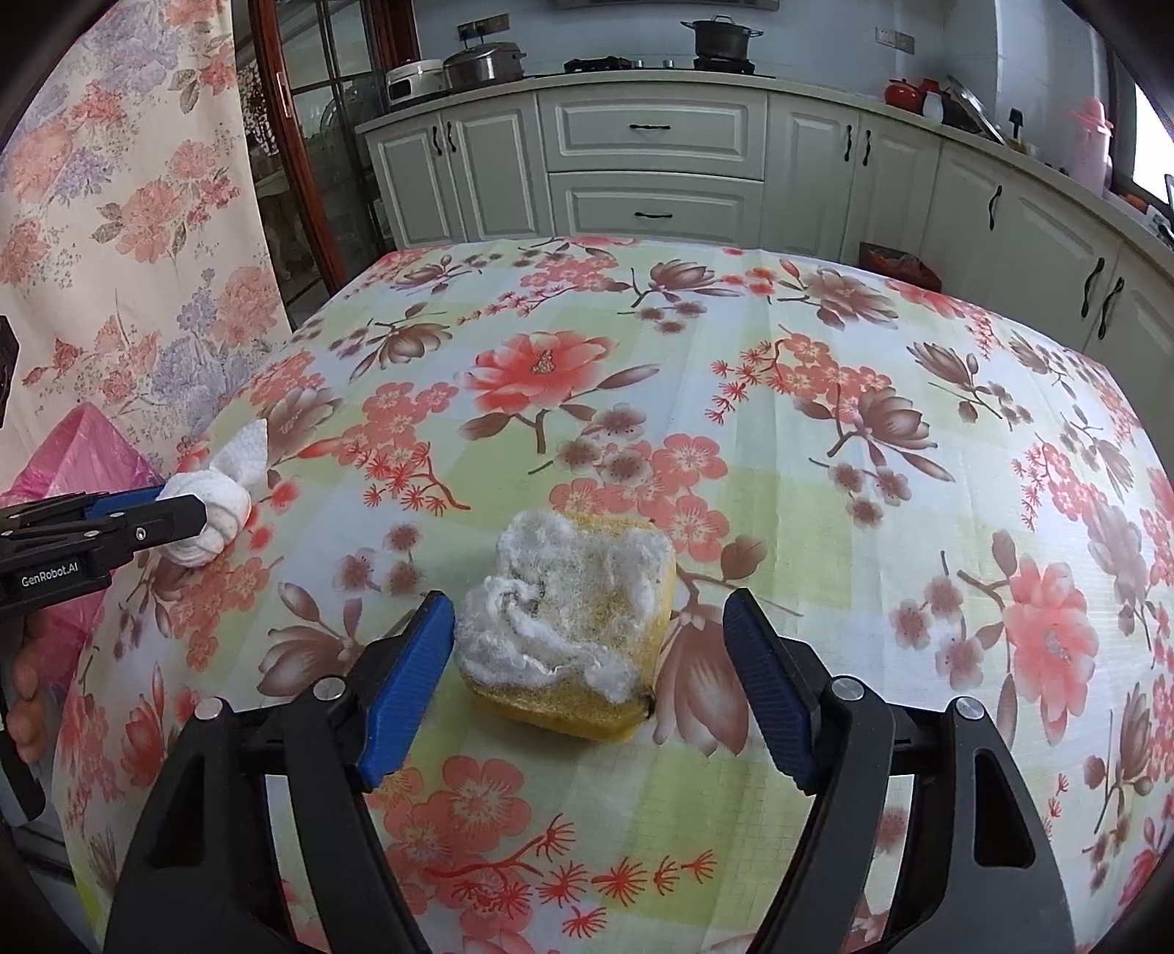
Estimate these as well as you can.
- Is the sponge less than 14 centimeters wide?
= yes
- hey, quick one: if someone slid the white tissue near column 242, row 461 over to the sponge, would it be getting closer to the camera or farther from it?
= closer
- Which way along the image's horizontal axis does the white tissue need to go to meet the sponge? Reply with left or right.
= right
- If the robot picked up the white tissue and carried it over to the sponge, would it move up or down in the image?
= down
